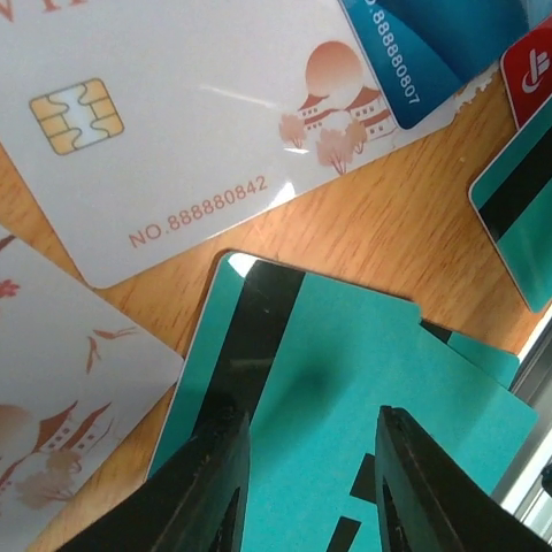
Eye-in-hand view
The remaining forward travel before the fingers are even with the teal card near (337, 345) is 17 mm.
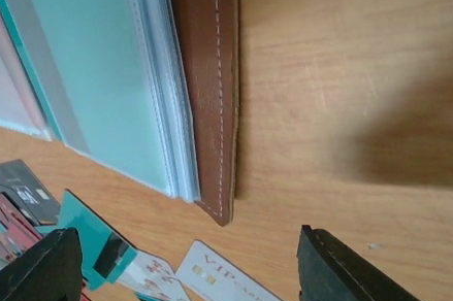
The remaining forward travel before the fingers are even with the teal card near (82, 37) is 35 mm.
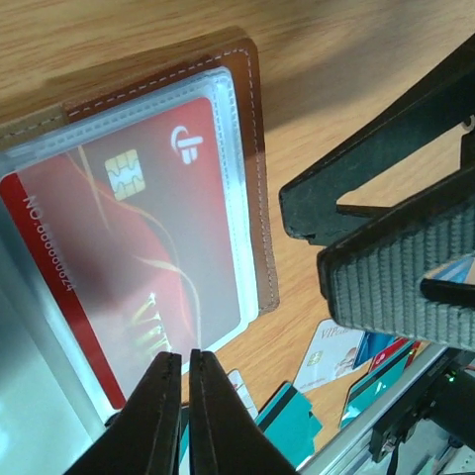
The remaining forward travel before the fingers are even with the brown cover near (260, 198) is 60 mm.
